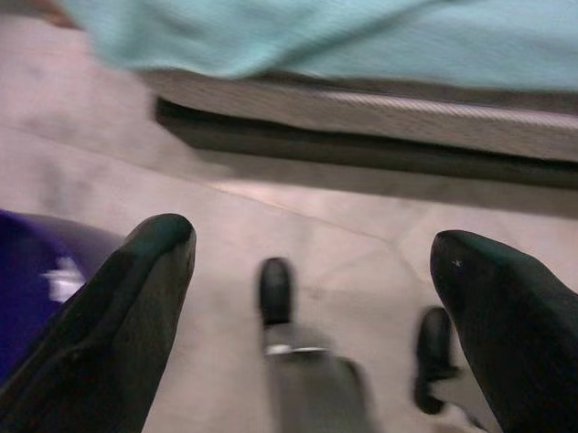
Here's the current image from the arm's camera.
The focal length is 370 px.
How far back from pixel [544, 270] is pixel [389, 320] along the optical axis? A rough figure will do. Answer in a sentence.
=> Pixel [389, 320] sits 23 inches further back.
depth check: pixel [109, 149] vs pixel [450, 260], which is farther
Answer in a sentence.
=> The farther one is pixel [109, 149].
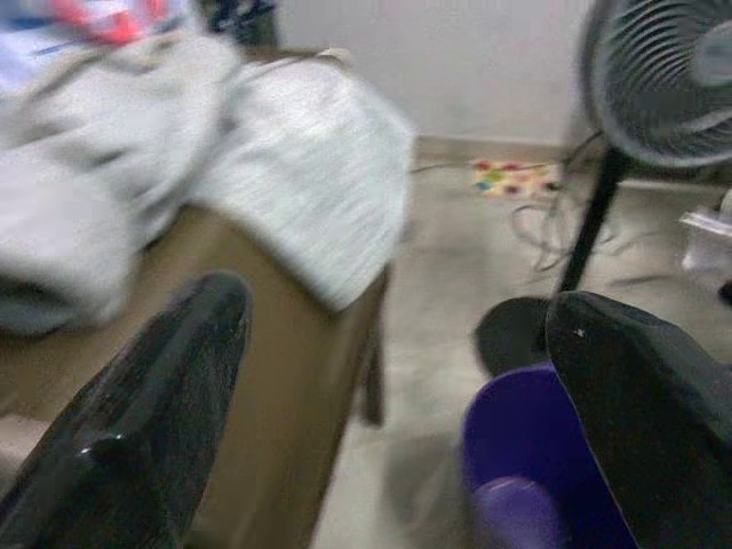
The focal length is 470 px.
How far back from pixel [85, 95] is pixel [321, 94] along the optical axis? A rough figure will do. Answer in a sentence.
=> Pixel [321, 94] sits 6 inches further back.
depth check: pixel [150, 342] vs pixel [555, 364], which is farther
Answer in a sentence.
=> The farther one is pixel [555, 364].
